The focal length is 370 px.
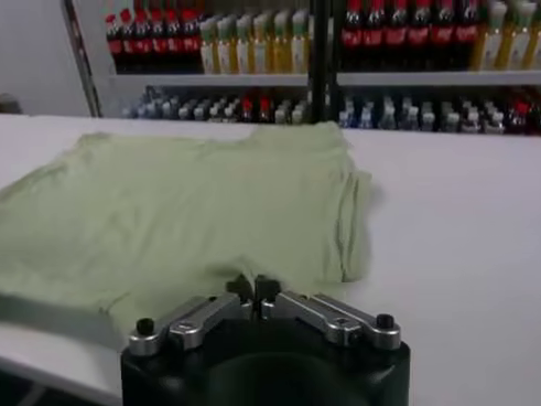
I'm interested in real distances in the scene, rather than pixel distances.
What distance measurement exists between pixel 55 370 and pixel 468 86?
63.57 inches

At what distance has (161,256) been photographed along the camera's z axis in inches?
16.65

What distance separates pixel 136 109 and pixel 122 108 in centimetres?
7.3

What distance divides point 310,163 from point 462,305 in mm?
316

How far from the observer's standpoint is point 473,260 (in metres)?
0.408

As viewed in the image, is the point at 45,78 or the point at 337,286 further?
the point at 45,78

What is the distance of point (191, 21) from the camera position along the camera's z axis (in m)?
1.401

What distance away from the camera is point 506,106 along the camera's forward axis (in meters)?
1.361

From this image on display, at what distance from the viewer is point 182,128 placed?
0.774 meters

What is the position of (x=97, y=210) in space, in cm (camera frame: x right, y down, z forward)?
(-25.1, 1.0, 51.1)

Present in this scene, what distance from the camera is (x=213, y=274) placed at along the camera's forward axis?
1.239 feet

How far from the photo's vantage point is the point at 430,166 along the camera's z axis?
588mm

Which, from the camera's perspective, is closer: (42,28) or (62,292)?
(62,292)

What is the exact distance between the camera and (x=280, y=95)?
1.617m

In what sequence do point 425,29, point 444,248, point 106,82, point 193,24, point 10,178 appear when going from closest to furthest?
point 444,248, point 10,178, point 425,29, point 193,24, point 106,82

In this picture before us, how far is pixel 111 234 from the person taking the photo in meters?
0.461

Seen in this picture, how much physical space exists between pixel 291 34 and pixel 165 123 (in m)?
0.771

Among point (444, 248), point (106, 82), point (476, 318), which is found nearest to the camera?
point (476, 318)

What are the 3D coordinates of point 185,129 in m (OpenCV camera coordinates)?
(-0.181, -0.155, 0.767)

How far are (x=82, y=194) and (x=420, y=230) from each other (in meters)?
0.486

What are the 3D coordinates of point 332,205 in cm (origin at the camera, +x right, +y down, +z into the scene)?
(8.1, 0.4, 49.6)

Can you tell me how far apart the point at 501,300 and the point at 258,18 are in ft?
4.292

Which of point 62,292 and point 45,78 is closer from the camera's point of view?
point 62,292
